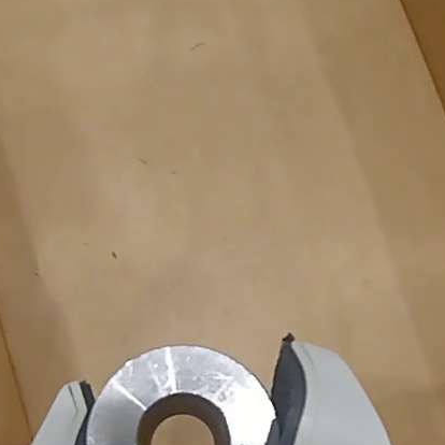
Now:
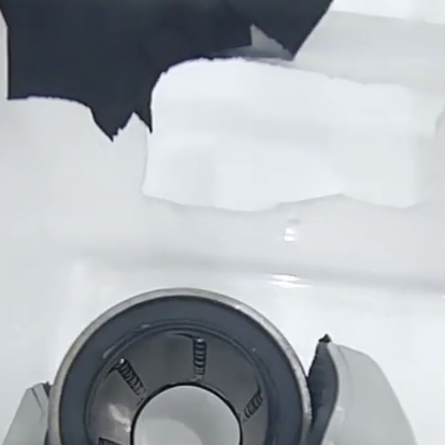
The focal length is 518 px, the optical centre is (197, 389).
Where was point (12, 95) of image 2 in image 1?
out of view
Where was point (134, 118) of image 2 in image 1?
out of view
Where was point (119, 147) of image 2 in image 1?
out of view
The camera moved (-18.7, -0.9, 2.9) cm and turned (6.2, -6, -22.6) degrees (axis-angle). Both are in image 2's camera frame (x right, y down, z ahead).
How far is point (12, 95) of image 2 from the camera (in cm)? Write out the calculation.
Same point in image 1: out of view, so can't triangulate
Estimated depth ~ 11.5 cm
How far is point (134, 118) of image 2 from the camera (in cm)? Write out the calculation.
Same point in image 1: out of view, so can't triangulate
Estimated depth ~ 12.1 cm
